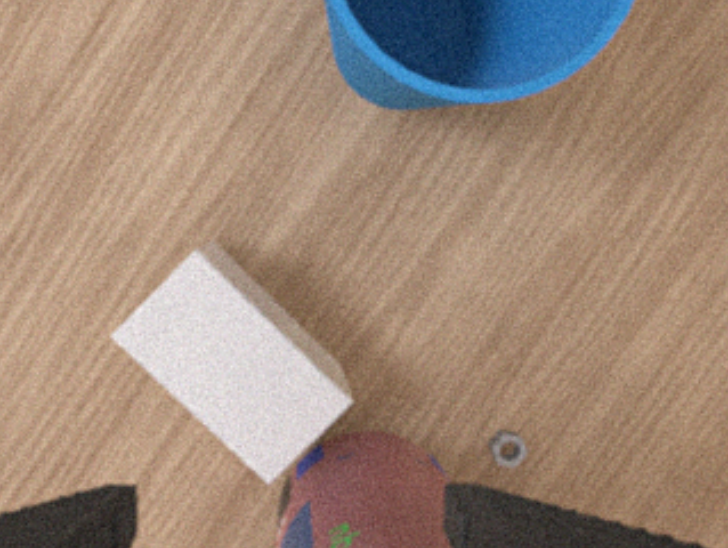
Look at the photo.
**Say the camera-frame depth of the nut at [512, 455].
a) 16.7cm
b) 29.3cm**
b

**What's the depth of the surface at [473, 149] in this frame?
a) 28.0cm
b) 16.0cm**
a

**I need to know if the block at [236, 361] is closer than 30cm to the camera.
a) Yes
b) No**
a

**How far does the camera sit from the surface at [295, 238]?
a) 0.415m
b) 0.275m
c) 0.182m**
b

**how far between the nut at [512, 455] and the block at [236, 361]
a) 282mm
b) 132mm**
b

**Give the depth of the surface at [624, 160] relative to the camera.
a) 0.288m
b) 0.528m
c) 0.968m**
a

